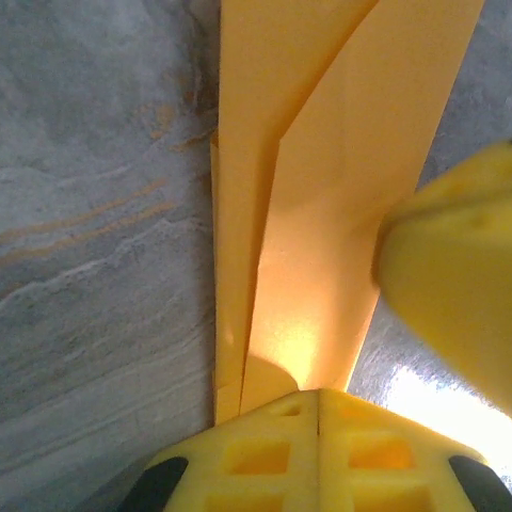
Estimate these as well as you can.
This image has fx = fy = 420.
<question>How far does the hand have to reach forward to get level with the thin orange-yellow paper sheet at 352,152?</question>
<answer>2 cm.</answer>
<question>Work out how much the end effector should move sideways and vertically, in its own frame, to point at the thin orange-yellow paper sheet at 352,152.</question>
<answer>1 cm right and 5 cm up.</answer>
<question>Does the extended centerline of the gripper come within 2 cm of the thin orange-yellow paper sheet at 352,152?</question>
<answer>No.</answer>
